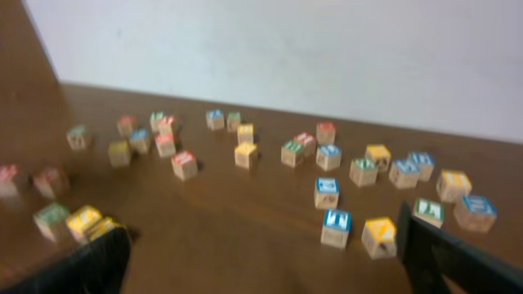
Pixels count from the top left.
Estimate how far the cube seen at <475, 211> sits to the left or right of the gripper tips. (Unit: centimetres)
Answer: right by 26.4 centimeters
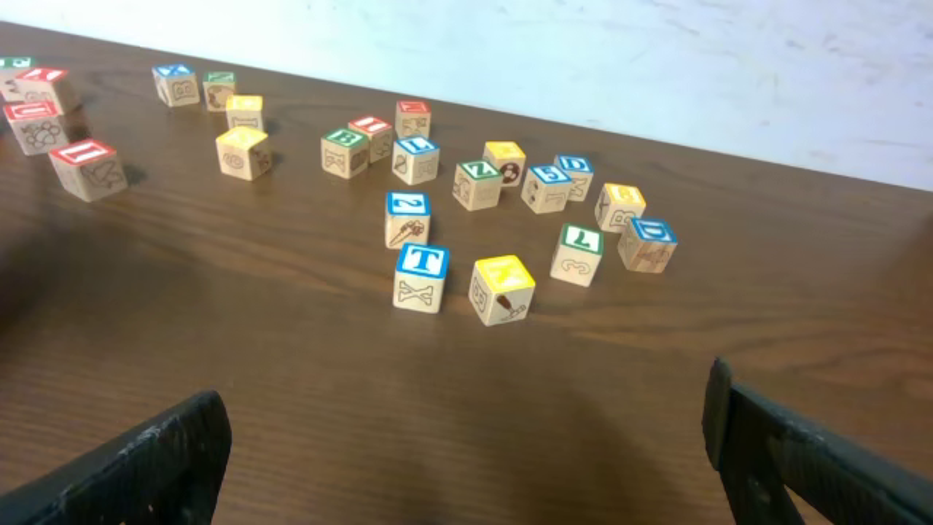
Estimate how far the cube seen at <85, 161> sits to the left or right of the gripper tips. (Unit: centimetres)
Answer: left by 26.1 centimeters
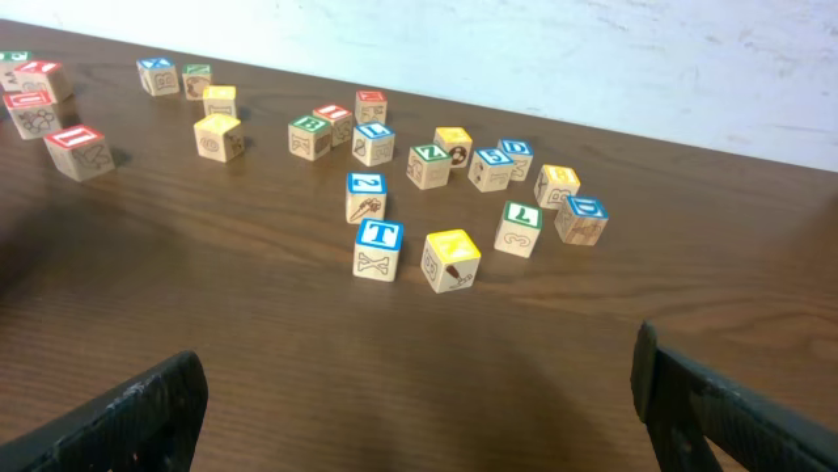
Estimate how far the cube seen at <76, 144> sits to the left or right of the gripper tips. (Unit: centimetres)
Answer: left by 26.1 centimeters
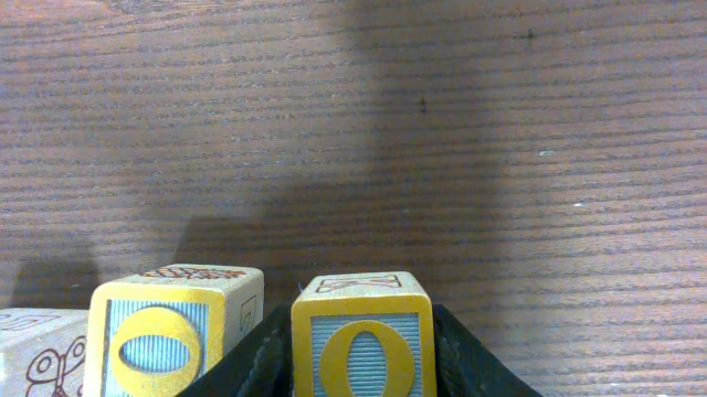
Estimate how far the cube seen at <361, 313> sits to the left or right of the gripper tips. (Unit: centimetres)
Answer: right by 0.2 centimeters
